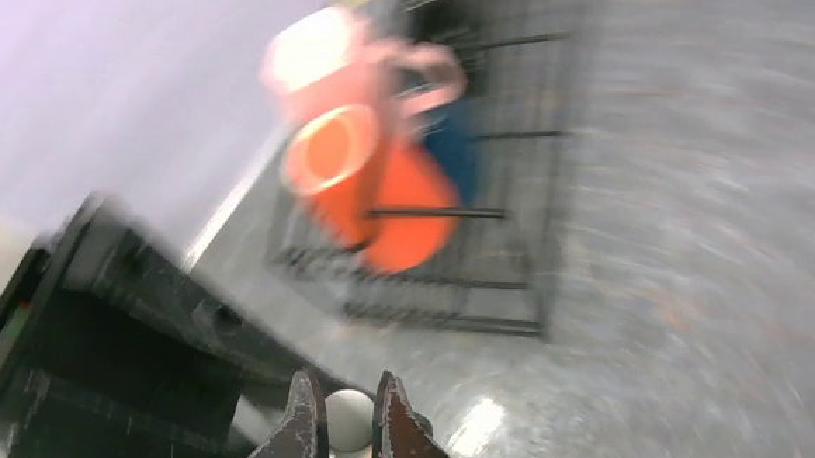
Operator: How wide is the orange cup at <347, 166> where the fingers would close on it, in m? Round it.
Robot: Approximately 0.08m.
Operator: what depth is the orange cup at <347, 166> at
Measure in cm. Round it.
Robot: It's 33cm away.
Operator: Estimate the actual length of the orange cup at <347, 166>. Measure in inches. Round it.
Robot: Best guess, 5in.
